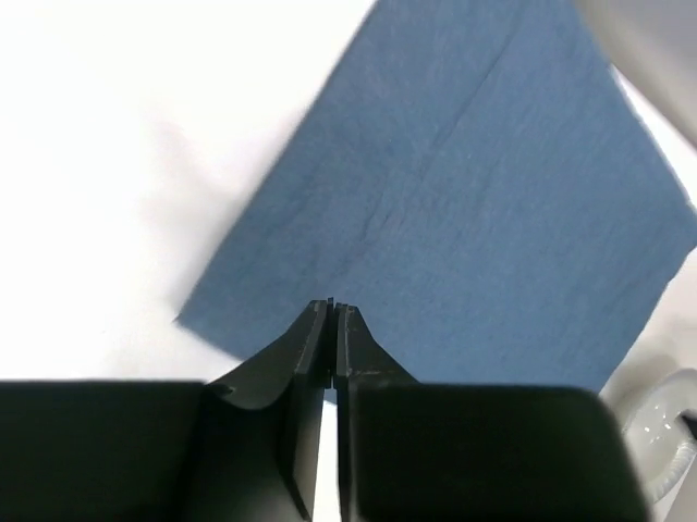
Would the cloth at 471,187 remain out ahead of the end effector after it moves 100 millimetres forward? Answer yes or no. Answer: Yes.
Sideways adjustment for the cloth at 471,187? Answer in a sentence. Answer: With respect to the gripper tips, the lateral displacement of the cloth at 471,187 is 10.7 centimetres right.
